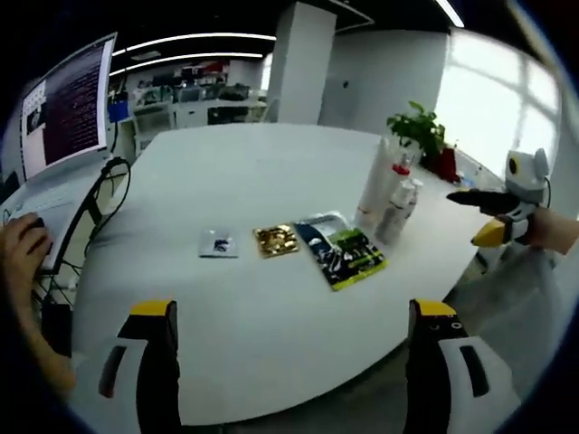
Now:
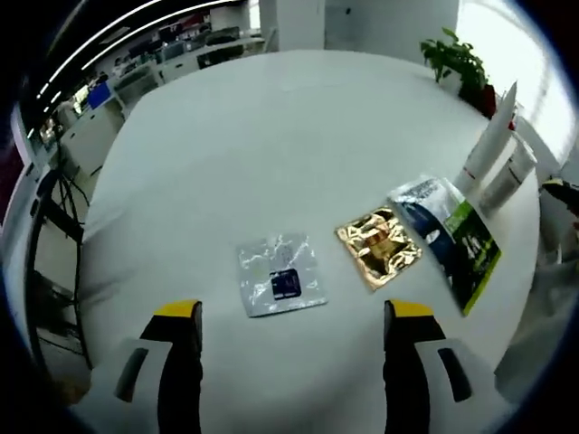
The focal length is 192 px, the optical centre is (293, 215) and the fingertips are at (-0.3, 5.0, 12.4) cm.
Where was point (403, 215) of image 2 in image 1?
[297, 230]
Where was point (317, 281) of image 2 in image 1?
[236, 248]
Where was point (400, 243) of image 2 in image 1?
[289, 242]
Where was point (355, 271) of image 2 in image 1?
[257, 248]
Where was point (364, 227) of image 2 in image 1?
[270, 231]
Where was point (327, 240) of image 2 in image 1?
[247, 233]
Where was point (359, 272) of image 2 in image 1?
[258, 249]
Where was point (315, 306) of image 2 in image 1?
[231, 257]
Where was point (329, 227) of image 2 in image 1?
[251, 228]
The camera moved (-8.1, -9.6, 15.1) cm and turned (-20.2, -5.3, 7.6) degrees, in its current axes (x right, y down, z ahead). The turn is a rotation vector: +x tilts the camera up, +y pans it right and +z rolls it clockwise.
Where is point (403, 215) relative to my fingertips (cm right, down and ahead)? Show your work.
Same point in image 1: (297, 230)
Lens distortion: too large to triangulate
Depth: about 17.3 cm
Right of the camera: about 11.3 cm
Down from the camera: about 0.0 cm
From the fingertips = (right, down, depth) - fingertips = (11.3, 0.0, 17.3) - (-0.3, 5.0, 12.4) = (11.6, -5.0, 4.9) cm
Would closing now pinch that exact spot? no
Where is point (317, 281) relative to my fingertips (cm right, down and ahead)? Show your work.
Same point in image 1: (236, 248)
Lens distortion: small
Corrected for the turn = (236, 248) rotated by (20.2, 5.3, -7.6) degrees = (255, 186)
Disparity in y = 186 - 281 = -95 px
Pixels from centre = 186 - 215 = -29 px
Depth = (focal length * move down - pixels from centre * move ahead) / disparity = (192 * (-9.6) - (-29) * 15.1) / (-95) = (-1843.2 - (-437.9)) / (-95) = -1405.3 / (-95) = 14.8 cm
Right of the camera: about 2.0 cm
Down from the camera: about 5.3 cm
From the fingertips = (right, down, depth) - fingertips = (2.0, 5.3, 14.8) - (-0.3, 5.0, 12.4) = (2.3, 0.3, 2.4) cm
Would closing now pinch that exact spot? no
